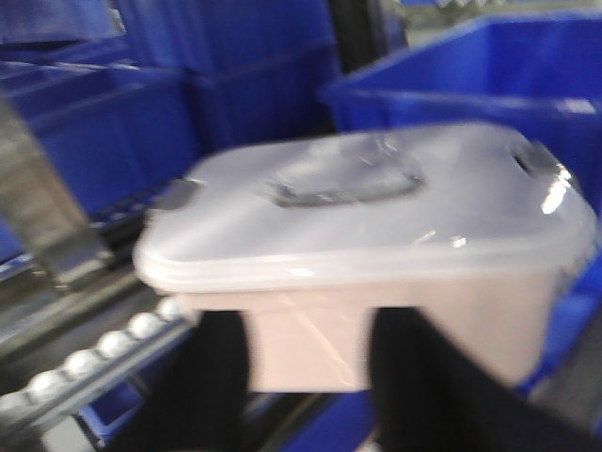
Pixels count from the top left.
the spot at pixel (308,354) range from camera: 33.7 cm.
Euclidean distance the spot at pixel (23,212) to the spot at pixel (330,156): 32.6 cm.
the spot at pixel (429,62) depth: 73.3 cm.
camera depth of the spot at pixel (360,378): 34.5 cm.
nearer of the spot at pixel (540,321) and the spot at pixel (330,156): The spot at pixel (540,321).
